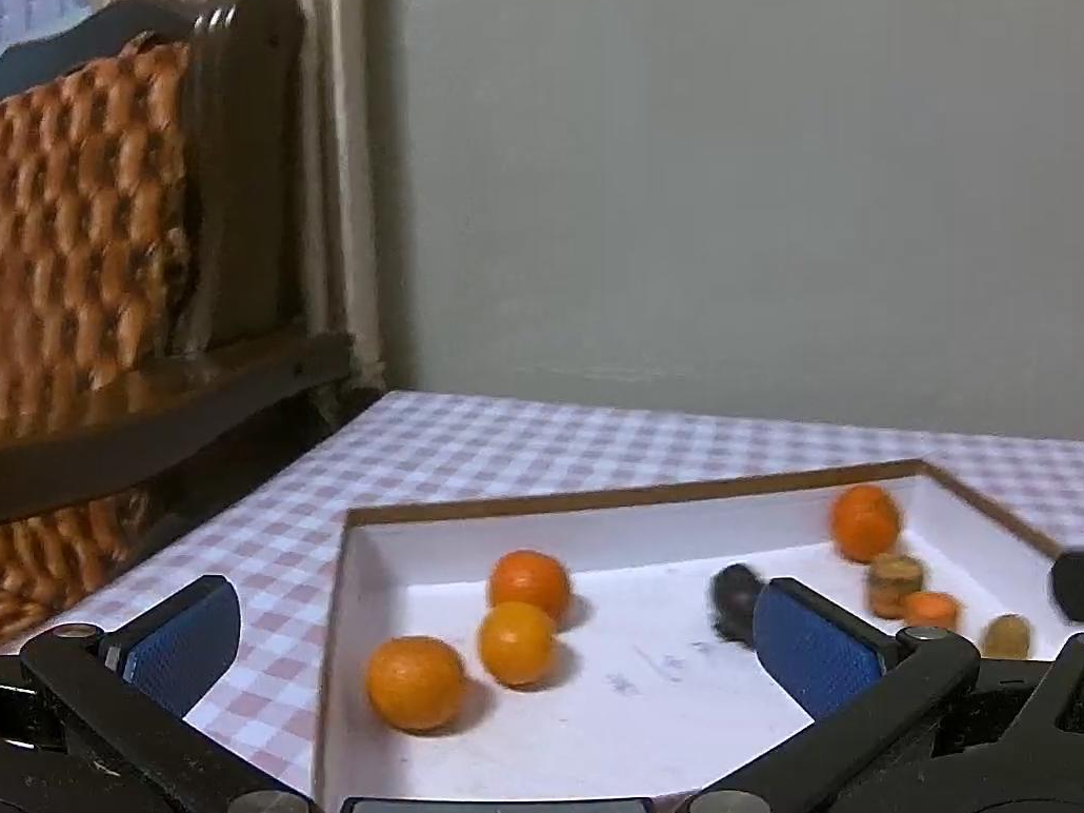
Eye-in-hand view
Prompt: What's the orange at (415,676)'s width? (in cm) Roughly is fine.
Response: 4 cm

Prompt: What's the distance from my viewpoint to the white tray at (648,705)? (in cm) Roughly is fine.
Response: 30 cm

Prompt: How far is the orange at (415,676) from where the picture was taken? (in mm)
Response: 274 mm

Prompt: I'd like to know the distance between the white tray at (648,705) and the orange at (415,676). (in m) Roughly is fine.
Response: 0.10 m

